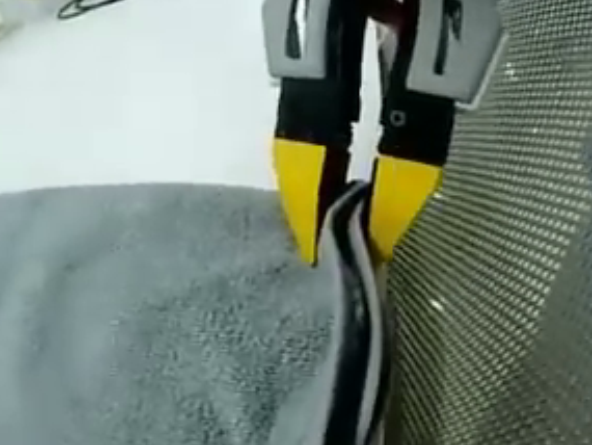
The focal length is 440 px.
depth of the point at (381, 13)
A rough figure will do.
Roughly 6 in.
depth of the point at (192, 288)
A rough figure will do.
Roughly 6 in.
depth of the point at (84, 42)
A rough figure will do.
Roughly 17 in.
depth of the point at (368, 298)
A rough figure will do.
Roughly 5 in.
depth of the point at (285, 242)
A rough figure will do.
Roughly 7 in.
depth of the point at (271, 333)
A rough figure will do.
Roughly 6 in.
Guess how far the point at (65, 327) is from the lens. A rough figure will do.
Roughly 6 in.
